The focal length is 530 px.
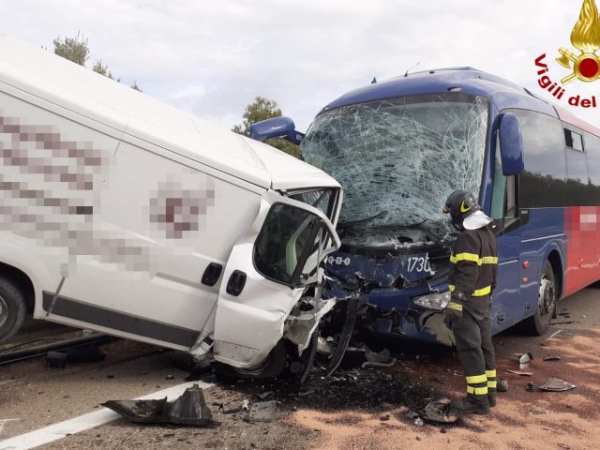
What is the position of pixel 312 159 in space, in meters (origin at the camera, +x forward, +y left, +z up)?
(6.07, -0.15, 0.75)

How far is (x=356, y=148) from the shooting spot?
576cm

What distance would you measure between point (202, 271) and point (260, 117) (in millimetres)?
17156

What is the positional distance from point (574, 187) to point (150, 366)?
6086 millimetres

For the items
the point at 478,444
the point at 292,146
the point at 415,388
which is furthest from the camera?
the point at 292,146

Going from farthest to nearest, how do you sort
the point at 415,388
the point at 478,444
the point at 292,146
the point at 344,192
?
1. the point at 292,146
2. the point at 344,192
3. the point at 415,388
4. the point at 478,444

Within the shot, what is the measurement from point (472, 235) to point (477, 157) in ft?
3.98

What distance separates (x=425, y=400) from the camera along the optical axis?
4454 mm

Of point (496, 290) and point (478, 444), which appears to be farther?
point (496, 290)

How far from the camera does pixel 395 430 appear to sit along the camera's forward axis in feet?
12.7

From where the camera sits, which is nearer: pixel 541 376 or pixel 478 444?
pixel 478 444

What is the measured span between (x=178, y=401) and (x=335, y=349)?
172 cm

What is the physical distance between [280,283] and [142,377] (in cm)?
167

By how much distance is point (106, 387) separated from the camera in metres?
4.55

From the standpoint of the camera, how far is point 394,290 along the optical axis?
4.89 metres

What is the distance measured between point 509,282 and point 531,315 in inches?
41.1

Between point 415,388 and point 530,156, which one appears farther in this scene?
point 530,156

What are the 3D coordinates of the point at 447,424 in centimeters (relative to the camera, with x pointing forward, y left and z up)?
(404, -113, -152)

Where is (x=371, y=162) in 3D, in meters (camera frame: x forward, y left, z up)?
(5.57, -0.76, 0.66)

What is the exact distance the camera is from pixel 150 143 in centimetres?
398

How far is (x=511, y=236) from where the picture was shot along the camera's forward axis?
5.51 meters

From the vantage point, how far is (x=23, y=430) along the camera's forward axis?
3641mm

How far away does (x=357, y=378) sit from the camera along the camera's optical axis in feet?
16.2
